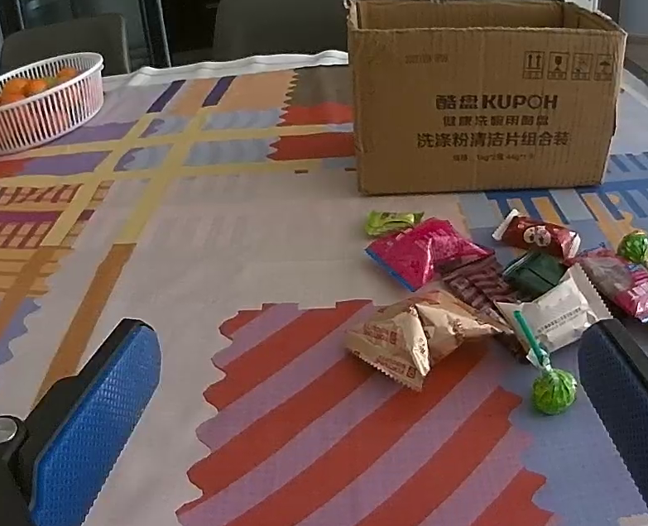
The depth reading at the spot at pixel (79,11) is 1606 mm.
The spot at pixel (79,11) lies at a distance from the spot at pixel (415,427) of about 1955 mm.
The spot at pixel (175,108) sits 670 mm from the camera.
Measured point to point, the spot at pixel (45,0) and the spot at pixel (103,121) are 1442 mm apart.
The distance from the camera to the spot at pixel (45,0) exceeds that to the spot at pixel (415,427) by 1320 mm.
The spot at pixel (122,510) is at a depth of 228 mm.
